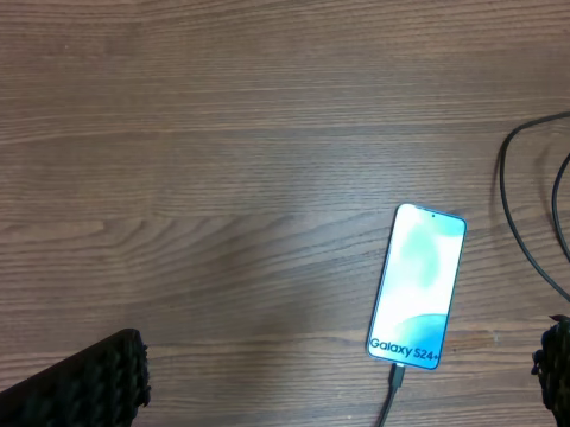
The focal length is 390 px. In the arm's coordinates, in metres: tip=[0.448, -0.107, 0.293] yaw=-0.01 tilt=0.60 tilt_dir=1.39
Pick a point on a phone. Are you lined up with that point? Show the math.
Phone: pixel (419, 276)
Going straight down, the gripper lands at: (295, 285)
Error right in the picture ≈ 0.125 m
Error up in the picture ≈ 0.010 m
Picture right, in the arm's axes = (cos(yaw), sin(yaw)) = (cos(-0.01), sin(-0.01)) = (1.000, -0.010)
Picture up, in the arm's axes = (-sin(yaw), cos(yaw)) = (0.010, 1.000)
Move = error right * picture right + error up * picture up = 0.125 * (1.000, -0.010) + 0.010 * (0.010, 1.000) = (0.125, 0.009) m
Goal = tip + move = (0.448, -0.107) + (0.125, 0.009) = (0.573, -0.098) m
Length of the move = sqrt(0.125^2 + 0.009^2) = 0.125 m
Lined up (within 0.02 m)? 0.125 >= 0.02, so no
